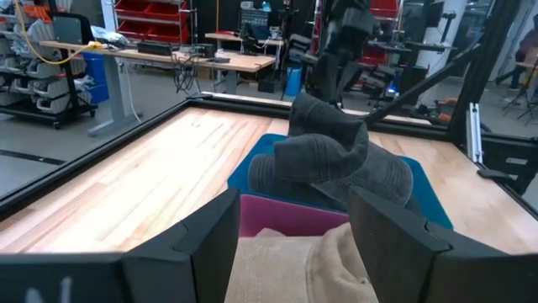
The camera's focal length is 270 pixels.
fingers to the grey hat at (328, 164) forward along the gripper's axis: 22.7 cm
alignment offset from the gripper axis to the tan hat at (311, 265): right: 2.4 cm and down: 11.3 cm
gripper advance to level with the tan hat at (311, 265): 8.9 cm
side offset from the fingertips to the grey hat at (328, 164): right: 6.2 cm
